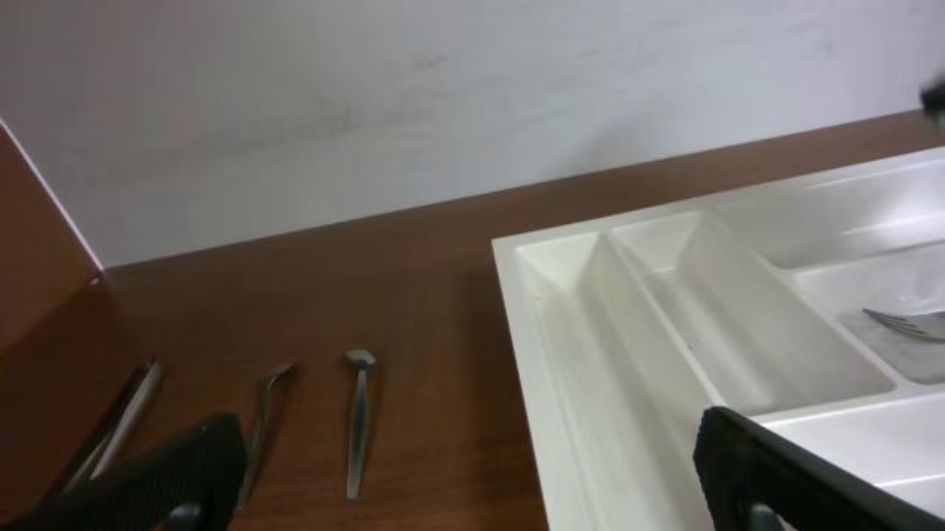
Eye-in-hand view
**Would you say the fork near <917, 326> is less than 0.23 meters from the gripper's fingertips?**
no

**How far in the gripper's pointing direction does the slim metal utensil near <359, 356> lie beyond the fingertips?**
roughly 24.9 centimeters

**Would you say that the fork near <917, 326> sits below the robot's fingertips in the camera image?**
no

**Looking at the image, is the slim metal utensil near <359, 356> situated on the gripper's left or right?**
left

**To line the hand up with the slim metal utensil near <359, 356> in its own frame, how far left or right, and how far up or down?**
left by 9.4 centimeters; down by 16.6 centimeters

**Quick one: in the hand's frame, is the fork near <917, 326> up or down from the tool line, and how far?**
down by 9.7 centimeters

